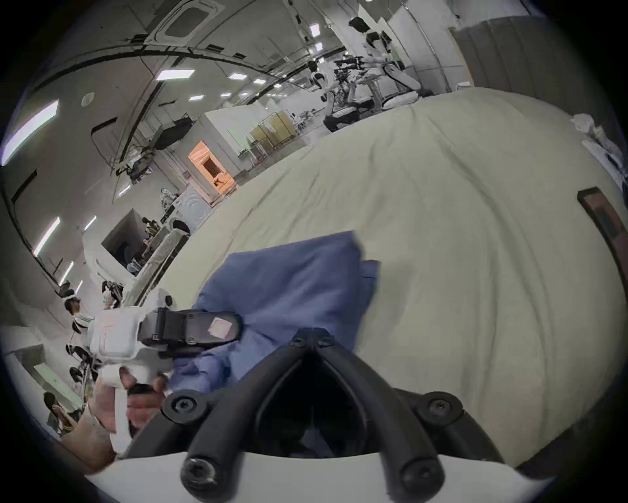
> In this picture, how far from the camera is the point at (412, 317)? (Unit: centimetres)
roughly 12.7 cm
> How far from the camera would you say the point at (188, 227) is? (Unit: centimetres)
roughly 242.2 cm
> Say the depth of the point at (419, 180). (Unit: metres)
roughly 0.228 m
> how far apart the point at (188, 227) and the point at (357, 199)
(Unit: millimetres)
roughly 2941 mm
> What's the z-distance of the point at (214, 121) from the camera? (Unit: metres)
roughly 5.126 m
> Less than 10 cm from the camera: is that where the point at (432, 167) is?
nope
